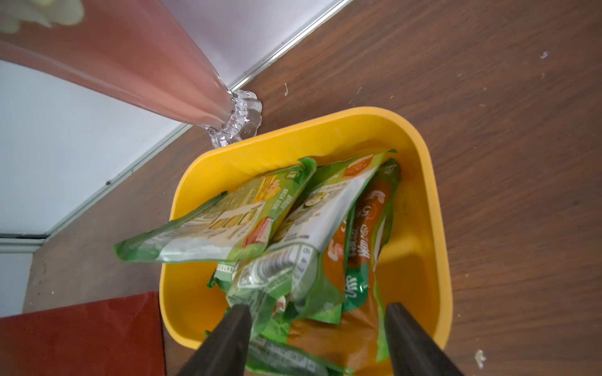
how far is the yellow tub at x=339, y=136 off the gripper centerline, left or right?
2.4 cm right

The green packet at x=226, y=231 sideways from the fingers: how far?
6.0 cm left

Up or down in my own frame, to aim at the yellow tub at x=339, y=136?
Up

